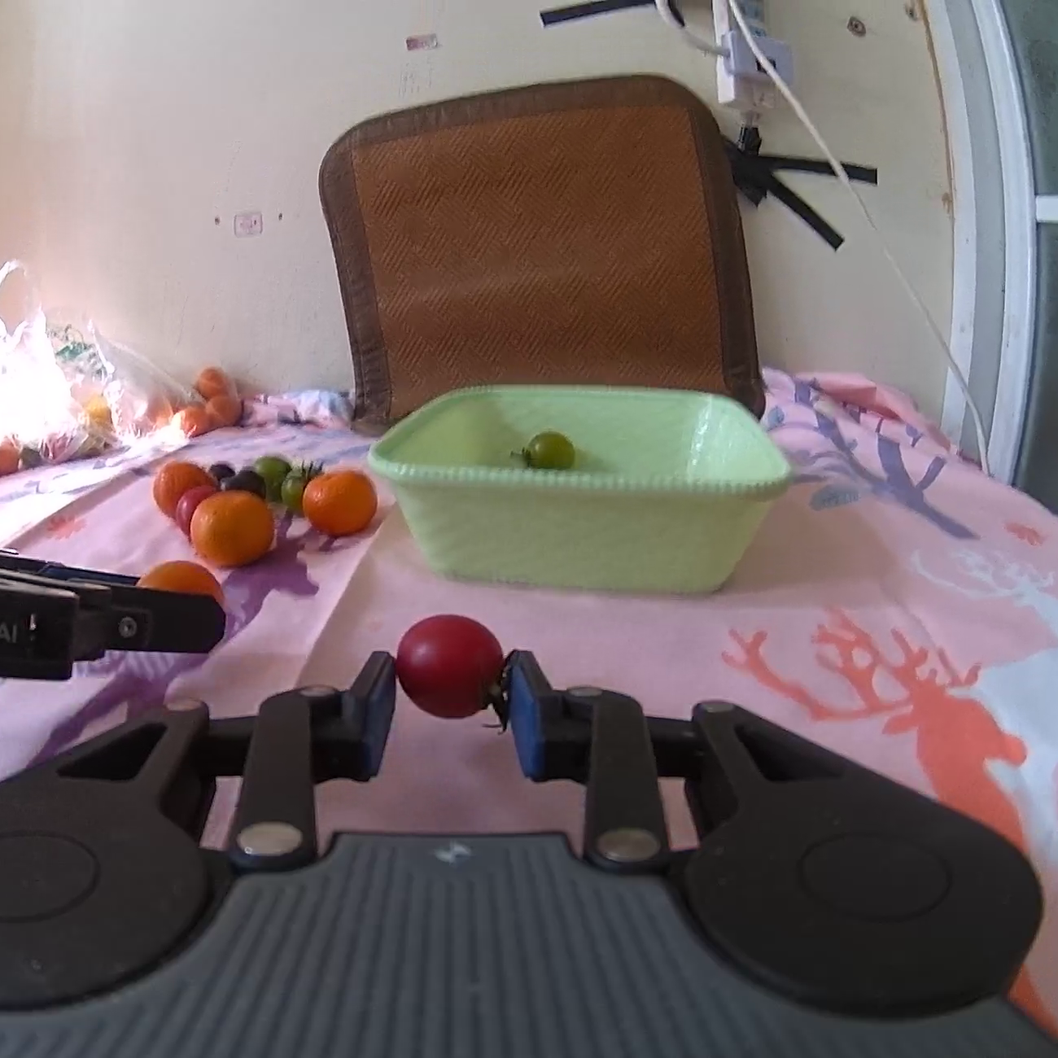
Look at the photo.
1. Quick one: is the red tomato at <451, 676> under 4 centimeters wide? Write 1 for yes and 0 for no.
1
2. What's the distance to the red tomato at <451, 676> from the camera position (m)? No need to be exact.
The depth is 0.13 meters.
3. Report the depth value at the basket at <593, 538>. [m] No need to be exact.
0.21 meters, roughly.
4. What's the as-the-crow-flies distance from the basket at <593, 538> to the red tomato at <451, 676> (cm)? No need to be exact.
It comes to 10 centimeters.
